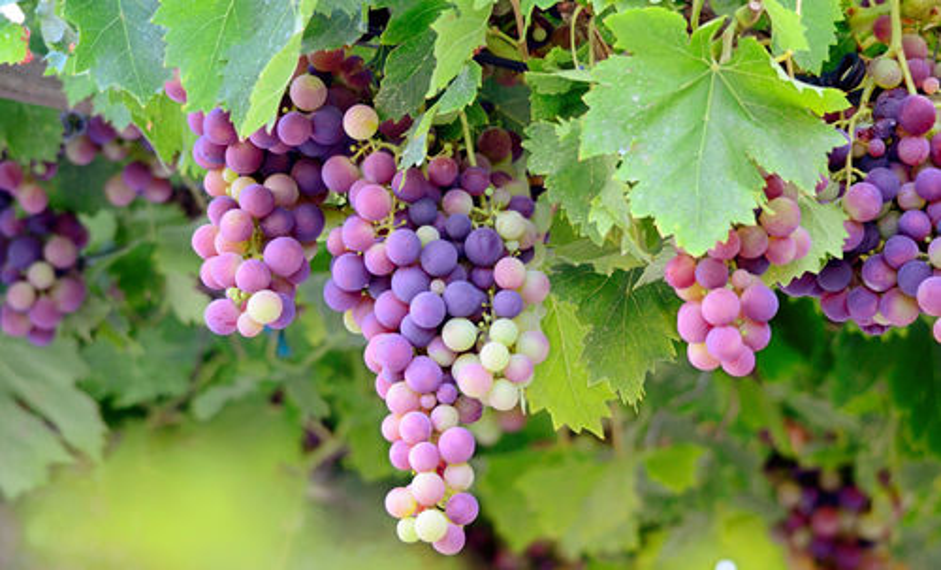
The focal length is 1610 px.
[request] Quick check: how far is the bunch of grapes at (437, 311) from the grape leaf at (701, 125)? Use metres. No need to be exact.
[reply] 0.15 metres.
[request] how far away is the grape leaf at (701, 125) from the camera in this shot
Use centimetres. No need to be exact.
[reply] 72 centimetres.
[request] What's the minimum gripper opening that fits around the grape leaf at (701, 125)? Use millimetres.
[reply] 111 millimetres.
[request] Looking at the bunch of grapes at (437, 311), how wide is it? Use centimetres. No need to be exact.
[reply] 10 centimetres.
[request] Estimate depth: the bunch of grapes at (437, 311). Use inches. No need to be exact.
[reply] 29 inches.
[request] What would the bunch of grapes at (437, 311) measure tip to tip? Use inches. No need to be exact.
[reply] 7 inches.
